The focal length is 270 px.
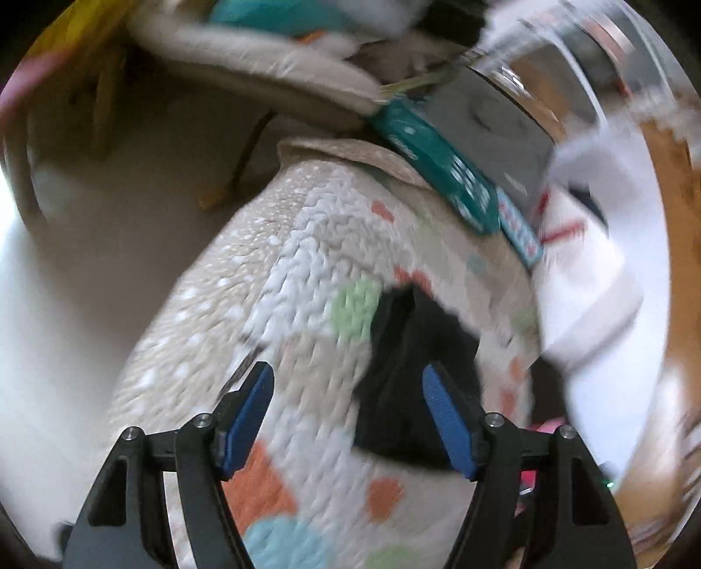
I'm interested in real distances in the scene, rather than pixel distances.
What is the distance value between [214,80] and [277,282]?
0.33 metres

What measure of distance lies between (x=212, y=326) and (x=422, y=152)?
414mm

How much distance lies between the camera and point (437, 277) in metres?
0.41

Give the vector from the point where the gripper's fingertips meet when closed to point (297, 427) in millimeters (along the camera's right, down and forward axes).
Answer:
(-39, 68, 57)

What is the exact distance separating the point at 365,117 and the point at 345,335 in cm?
35.1

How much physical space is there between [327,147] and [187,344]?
0.32 meters

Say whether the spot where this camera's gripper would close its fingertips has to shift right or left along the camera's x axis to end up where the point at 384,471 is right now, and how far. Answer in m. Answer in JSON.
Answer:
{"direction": "right", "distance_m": 0.036}

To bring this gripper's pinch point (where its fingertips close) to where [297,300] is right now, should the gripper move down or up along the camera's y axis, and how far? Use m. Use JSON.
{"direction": "up", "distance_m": 0.029}

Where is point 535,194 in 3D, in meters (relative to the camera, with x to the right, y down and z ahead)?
(0.489, -0.260, 0.544)

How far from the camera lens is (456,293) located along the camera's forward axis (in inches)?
16.99

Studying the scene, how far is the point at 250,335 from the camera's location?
202mm

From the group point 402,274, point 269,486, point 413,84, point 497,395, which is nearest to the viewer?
point 269,486

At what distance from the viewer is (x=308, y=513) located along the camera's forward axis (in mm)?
158

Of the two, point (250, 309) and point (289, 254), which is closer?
point (250, 309)

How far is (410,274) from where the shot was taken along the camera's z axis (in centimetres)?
35.9

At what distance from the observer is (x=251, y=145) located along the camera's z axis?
0.48m

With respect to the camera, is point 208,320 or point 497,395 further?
point 497,395

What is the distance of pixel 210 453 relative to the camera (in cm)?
6.0

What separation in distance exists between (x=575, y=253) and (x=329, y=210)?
23.12 inches

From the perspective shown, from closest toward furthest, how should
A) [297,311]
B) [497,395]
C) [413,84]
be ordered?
[297,311]
[497,395]
[413,84]

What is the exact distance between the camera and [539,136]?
0.51m

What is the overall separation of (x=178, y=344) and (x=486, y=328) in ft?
1.61

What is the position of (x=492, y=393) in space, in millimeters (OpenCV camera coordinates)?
(250, 173, 399)

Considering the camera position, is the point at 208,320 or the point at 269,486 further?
the point at 208,320

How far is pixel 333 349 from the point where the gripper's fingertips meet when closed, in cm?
10.9

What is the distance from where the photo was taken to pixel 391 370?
0.21 m

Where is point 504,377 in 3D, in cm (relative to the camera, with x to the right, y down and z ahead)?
(29.3, 15.8, 43.0)
